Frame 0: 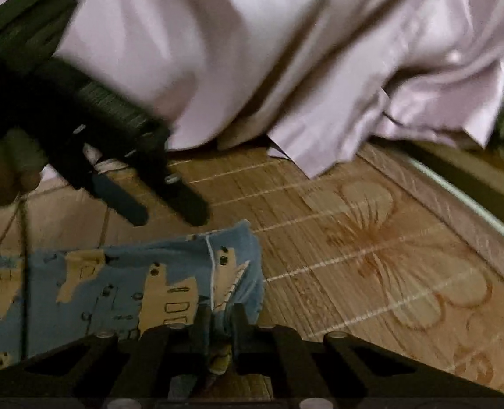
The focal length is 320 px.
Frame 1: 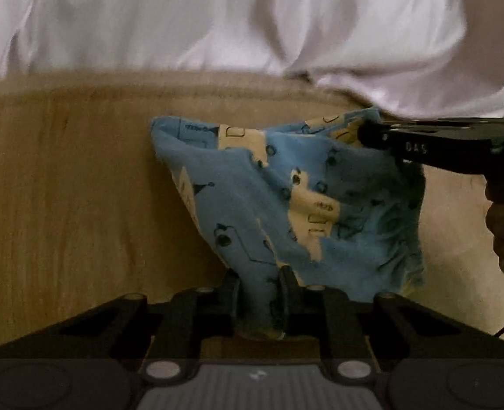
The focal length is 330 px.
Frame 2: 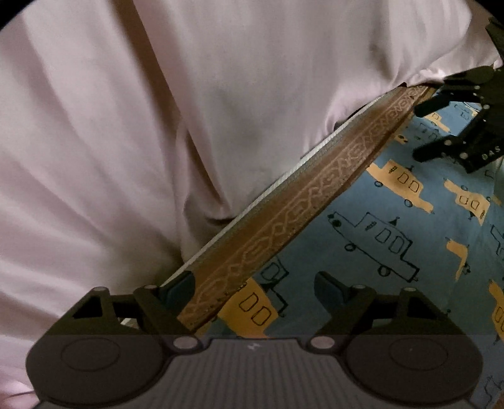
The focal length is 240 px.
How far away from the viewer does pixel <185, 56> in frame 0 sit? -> About 364 millimeters.
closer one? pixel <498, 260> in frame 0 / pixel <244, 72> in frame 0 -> Pixel <498, 260> in frame 0.
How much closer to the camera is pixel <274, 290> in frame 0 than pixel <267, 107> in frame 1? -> 174 millimeters.
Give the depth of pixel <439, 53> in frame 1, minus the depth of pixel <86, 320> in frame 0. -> 177 millimeters.
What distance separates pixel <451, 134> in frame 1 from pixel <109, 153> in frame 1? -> About 282 millimeters.
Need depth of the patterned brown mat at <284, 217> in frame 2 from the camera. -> About 198 millimeters.
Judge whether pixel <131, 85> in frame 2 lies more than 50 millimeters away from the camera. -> Yes.
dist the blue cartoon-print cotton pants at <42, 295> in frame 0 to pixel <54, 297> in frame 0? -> About 16 millimeters.
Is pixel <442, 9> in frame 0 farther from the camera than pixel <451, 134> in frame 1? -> Yes.
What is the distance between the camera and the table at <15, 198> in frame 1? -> About 220 millimeters.
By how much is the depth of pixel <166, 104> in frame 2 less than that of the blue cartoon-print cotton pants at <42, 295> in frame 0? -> 107 millimeters.
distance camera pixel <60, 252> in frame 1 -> About 210 millimeters.
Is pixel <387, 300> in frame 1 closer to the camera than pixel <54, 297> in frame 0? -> Yes.
